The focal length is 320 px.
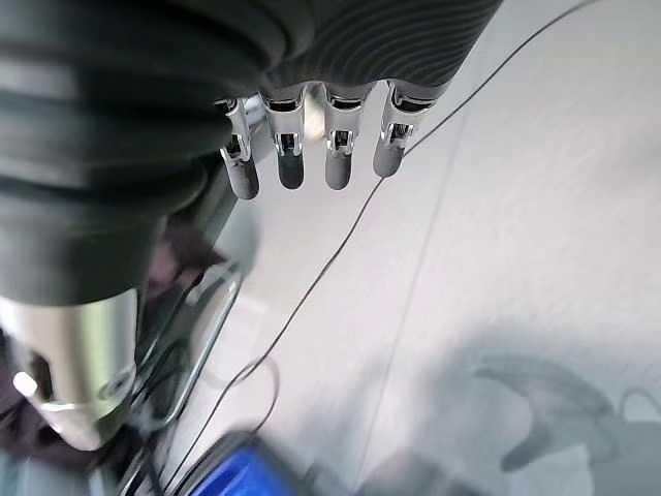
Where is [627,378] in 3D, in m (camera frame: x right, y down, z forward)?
(0.157, 0.058, 0.163)

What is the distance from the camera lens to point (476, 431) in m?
0.193

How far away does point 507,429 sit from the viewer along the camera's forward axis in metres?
0.184

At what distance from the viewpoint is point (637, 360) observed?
0.163 metres

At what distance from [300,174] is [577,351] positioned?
0.180m

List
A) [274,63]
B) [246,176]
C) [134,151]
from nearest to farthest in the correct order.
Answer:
[134,151] < [274,63] < [246,176]

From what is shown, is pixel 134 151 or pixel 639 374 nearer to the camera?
pixel 134 151

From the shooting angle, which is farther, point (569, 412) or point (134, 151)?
point (569, 412)

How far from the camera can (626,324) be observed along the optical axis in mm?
171

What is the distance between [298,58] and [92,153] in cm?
5.2

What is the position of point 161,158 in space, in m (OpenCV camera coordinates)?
(-0.023, -0.016, 0.050)

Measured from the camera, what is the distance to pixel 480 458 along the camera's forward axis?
185 mm

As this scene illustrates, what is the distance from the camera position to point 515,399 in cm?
18.9

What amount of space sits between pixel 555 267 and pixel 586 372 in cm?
6.3

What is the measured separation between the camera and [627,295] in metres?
0.175

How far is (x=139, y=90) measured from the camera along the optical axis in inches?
1.63

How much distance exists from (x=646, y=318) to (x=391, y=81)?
18.4 centimetres

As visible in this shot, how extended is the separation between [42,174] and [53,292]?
0.019 meters

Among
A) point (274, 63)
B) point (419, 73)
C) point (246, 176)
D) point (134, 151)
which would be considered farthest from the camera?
point (246, 176)

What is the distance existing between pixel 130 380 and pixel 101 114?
5.8 centimetres

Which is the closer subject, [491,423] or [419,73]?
[419,73]

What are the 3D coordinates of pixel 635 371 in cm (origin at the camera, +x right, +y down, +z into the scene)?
(16.0, 5.4, 16.2)

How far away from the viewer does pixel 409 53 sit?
3.13 inches
